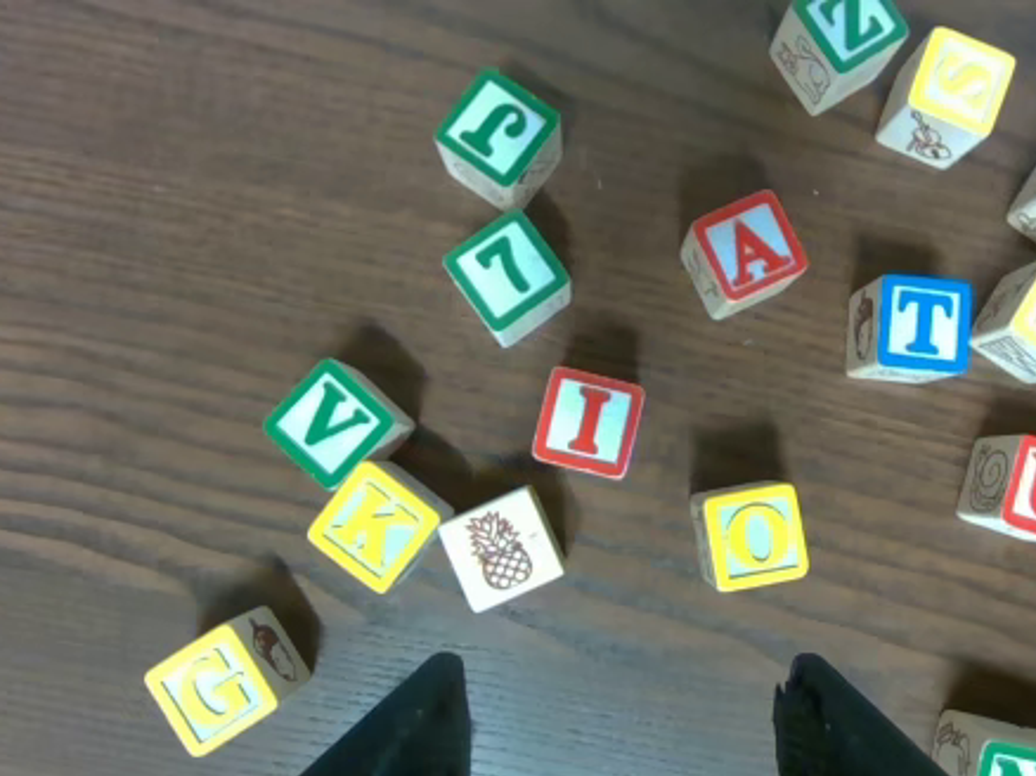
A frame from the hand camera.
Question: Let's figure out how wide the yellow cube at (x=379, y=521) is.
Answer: about 3.0cm

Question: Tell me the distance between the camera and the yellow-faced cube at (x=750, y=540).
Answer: about 24.0cm

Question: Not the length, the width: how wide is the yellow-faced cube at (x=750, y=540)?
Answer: about 3.3cm

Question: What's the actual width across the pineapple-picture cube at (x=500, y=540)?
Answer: about 3.1cm

